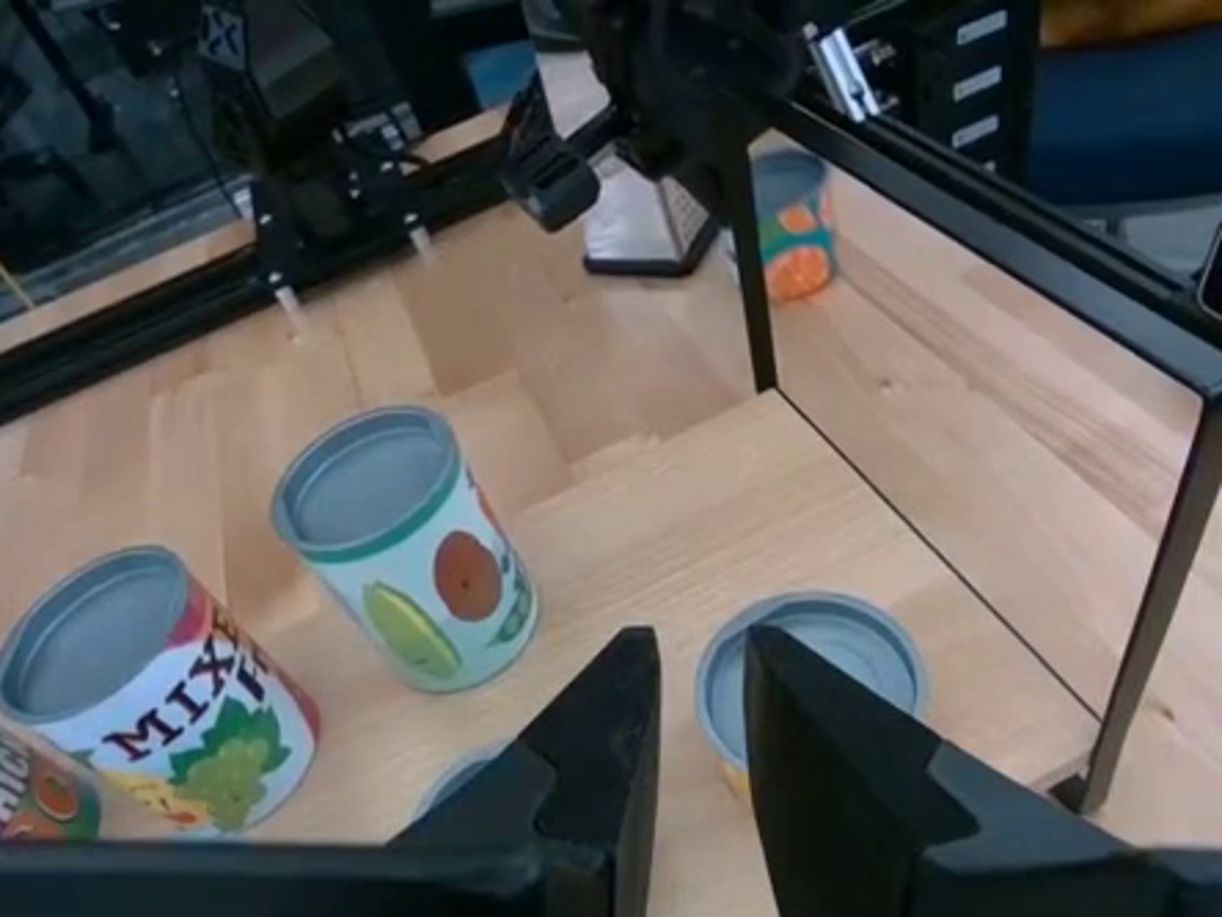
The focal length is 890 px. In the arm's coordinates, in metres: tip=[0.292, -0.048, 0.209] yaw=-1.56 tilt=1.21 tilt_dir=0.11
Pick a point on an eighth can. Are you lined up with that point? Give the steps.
Eighth can: pixel (791, 232)
Where the gripper would land, going straight down: below the picture
Error right in the picture ≈ 0.051 m
Error up in the picture ≈ 0.401 m
Picture right, in the arm's axes = (cos(yaw), sin(yaw)) = (cos(-1.56), sin(-1.56)) = (0.011, -1.000)
Picture up, in the arm's axes = (-sin(yaw), cos(yaw)) = (1.000, 0.011)
Move = error right × picture right + error up × picture up = 0.051 × (0.011, -1.000) + 0.401 × (1.000, 0.011) = (0.402, -0.047) m
New position = tip + move = (0.292, -0.048) + (0.402, -0.047) = (0.694, -0.095) m
Length of the move = √(0.402² + (-0.047)²) = 0.405 m
Lined up (within 0.02 m)? 0.405 ≥ 0.02, so no
